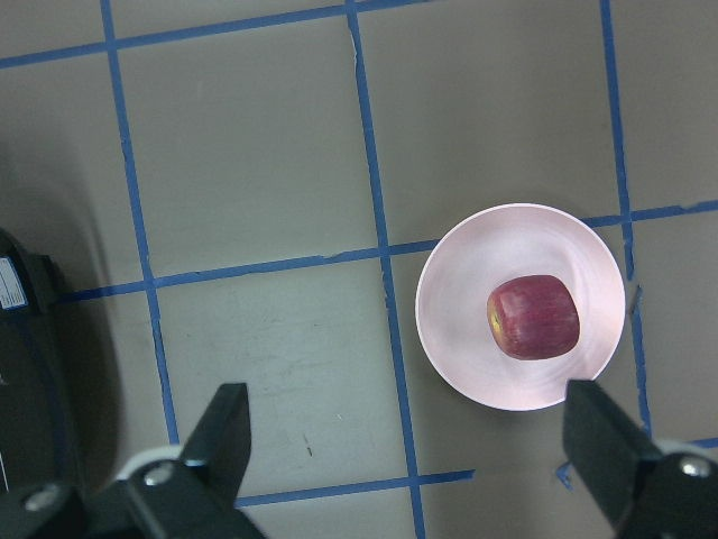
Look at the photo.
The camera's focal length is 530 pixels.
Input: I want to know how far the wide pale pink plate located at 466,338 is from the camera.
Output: 518 mm
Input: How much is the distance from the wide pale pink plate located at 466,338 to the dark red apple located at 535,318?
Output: 91 mm
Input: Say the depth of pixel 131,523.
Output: 92 mm
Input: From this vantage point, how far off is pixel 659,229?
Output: 514 mm
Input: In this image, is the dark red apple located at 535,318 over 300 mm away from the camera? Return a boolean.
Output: true
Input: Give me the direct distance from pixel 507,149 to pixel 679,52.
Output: 188 mm
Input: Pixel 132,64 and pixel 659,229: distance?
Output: 541 mm
